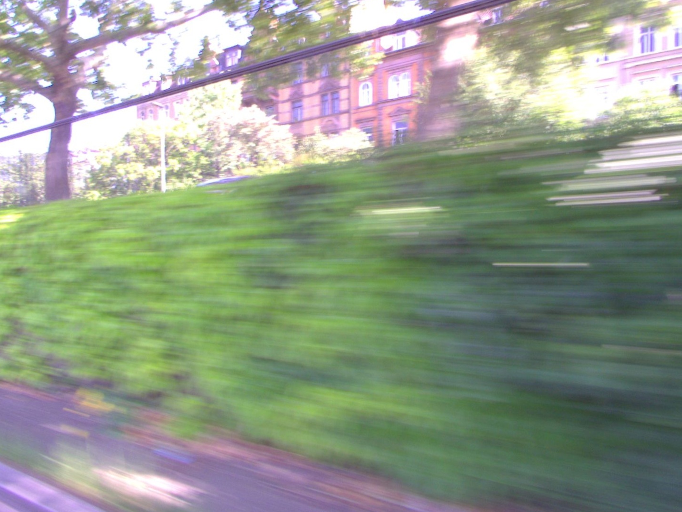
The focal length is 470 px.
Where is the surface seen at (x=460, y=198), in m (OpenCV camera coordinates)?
(0.65, -0.30, 2.59)

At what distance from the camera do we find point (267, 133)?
353 centimetres

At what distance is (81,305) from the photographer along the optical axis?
165 inches

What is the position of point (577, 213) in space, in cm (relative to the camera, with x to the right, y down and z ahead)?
(104, -18, 214)

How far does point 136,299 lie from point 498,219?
2.98 m

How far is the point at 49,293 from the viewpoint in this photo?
4393 mm

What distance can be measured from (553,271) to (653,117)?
102 centimetres

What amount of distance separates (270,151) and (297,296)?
3.84ft

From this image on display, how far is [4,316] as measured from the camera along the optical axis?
4.91 m

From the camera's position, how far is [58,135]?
4906 mm

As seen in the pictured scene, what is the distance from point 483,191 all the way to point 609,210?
643 mm

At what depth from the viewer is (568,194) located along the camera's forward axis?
2.10 meters

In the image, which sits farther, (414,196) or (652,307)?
(414,196)

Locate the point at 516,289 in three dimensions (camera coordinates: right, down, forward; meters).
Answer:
(0.85, 0.16, 2.34)

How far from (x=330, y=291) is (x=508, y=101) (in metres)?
1.38

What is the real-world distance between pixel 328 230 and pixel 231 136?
1299 mm

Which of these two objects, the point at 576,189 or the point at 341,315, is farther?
the point at 341,315

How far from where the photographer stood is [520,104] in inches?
93.9

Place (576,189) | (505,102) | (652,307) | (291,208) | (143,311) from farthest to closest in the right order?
(143,311)
(291,208)
(505,102)
(576,189)
(652,307)

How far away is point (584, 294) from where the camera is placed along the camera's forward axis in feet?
7.57

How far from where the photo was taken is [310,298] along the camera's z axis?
9.76 ft

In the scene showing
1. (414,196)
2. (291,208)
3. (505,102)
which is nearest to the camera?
(505,102)
